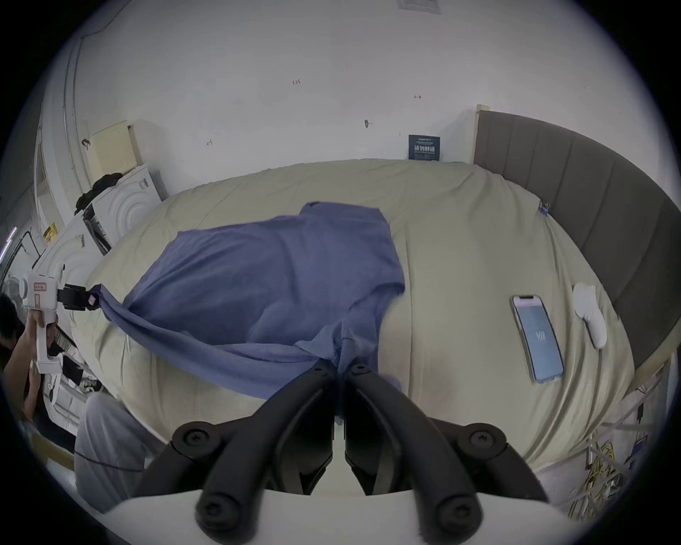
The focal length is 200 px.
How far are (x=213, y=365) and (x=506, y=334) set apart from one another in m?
0.38

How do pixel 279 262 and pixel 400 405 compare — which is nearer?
pixel 400 405

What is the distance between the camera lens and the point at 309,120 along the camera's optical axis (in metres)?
0.87

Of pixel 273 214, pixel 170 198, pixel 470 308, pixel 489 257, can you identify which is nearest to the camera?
pixel 470 308

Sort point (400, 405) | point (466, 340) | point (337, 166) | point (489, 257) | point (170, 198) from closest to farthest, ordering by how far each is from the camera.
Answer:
point (400, 405) → point (466, 340) → point (489, 257) → point (337, 166) → point (170, 198)

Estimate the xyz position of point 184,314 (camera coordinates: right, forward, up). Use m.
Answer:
(-0.269, 0.274, -0.072)

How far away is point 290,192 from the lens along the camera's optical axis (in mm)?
617

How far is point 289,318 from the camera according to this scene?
263 millimetres

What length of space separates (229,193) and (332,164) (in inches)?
19.29

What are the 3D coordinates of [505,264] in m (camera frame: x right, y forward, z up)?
(0.308, 0.295, 0.015)

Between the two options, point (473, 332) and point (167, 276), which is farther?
point (167, 276)

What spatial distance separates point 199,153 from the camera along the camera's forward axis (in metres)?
0.99

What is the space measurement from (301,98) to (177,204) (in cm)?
88.2

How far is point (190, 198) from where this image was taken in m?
0.84

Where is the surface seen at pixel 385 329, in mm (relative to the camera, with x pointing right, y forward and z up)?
(58, 251, -73)

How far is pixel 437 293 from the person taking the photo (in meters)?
0.28

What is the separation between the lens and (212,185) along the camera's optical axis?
0.96 meters

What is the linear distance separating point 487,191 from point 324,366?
679 mm

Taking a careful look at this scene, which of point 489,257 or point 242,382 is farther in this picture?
point 489,257

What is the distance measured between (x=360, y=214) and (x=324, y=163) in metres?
0.67

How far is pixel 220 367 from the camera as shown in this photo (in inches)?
7.19

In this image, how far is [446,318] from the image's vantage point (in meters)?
0.25

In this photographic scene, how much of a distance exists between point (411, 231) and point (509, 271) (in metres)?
0.21
